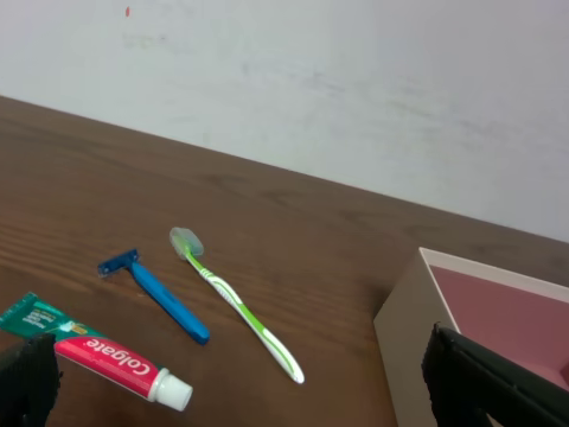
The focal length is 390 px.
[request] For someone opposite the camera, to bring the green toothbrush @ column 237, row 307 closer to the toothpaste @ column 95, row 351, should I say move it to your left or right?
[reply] right
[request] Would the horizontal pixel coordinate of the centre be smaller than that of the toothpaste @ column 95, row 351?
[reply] no
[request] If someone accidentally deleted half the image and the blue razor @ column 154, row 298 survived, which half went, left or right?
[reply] right
